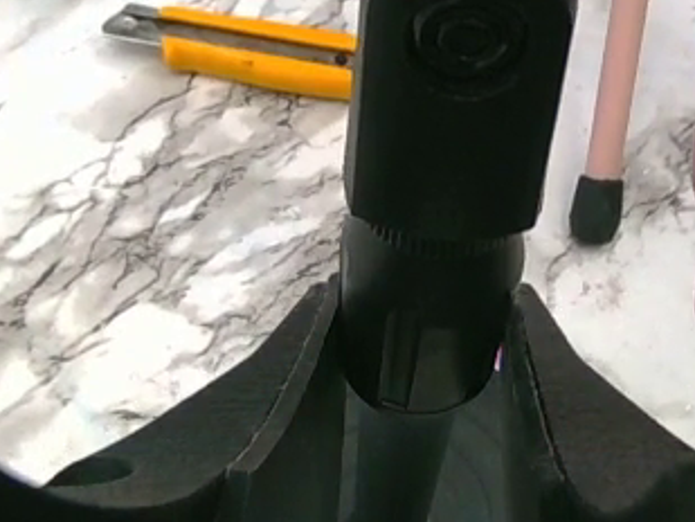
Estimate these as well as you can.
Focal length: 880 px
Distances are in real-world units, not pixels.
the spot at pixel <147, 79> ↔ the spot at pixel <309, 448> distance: 28.6 centimetres
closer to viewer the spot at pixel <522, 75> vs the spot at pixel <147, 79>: the spot at pixel <522, 75>
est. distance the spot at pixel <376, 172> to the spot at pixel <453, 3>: 2.4 centimetres
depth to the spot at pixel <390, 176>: 9.7 centimetres
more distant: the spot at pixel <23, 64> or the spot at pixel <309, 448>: the spot at pixel <23, 64>
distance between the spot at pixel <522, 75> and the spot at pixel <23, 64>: 31.5 centimetres
